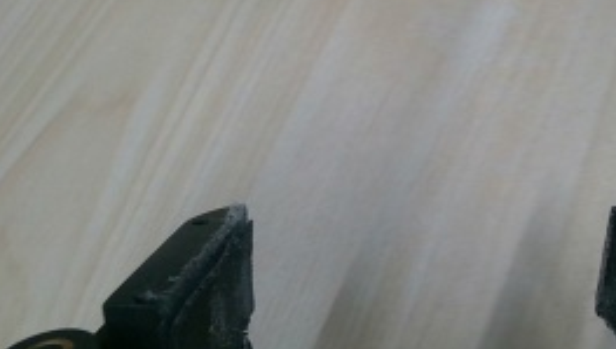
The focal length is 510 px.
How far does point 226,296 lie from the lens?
0.280 feet

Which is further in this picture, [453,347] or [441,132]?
[441,132]

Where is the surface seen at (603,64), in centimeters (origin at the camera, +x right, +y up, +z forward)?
(8.4, 3.2, 13.7)

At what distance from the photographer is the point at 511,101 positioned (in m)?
0.139

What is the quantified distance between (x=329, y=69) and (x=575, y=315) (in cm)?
9.8

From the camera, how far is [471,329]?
0.119 m

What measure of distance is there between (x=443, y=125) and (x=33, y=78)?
0.438 ft

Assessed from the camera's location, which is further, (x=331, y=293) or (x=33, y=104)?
(x=33, y=104)

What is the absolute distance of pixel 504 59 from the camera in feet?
0.474

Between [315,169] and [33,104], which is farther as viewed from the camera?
[33,104]

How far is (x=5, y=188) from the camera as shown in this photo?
16.7 cm

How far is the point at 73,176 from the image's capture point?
16.3cm

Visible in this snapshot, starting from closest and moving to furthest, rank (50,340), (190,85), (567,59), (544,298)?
(50,340) → (544,298) → (567,59) → (190,85)

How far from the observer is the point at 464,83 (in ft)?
0.474

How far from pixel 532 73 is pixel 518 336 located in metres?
0.074

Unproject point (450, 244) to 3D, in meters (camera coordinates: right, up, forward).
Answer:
(0.037, -0.018, 0.128)

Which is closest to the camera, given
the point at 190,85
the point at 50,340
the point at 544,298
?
the point at 50,340

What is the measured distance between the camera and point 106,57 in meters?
0.178

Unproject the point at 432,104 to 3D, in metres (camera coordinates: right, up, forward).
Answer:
(0.036, 0.020, 0.144)

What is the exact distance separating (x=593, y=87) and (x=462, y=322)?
7.6 cm

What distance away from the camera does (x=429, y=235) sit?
5.12 inches

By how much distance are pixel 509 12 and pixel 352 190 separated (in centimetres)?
7.3

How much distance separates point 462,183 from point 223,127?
2.84 inches
